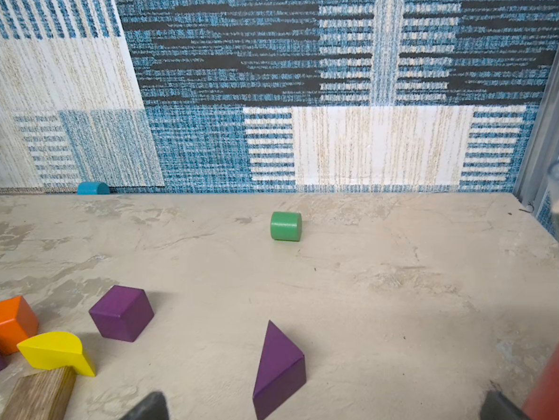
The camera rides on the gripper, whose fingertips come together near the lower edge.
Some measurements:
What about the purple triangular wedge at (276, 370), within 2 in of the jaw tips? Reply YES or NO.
NO
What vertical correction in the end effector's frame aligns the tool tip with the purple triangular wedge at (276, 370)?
3.0 in down
